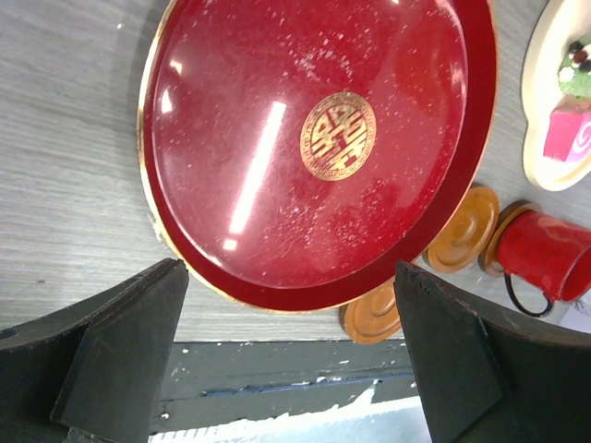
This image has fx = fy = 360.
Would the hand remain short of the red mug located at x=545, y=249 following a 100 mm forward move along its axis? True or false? True
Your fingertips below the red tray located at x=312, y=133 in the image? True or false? True
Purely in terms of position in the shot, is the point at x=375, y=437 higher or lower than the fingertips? Lower
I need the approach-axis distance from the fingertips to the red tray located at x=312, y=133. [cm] 14.7 cm
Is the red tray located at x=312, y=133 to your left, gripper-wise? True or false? False
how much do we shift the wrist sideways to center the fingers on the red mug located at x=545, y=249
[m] Right: 0.285 m
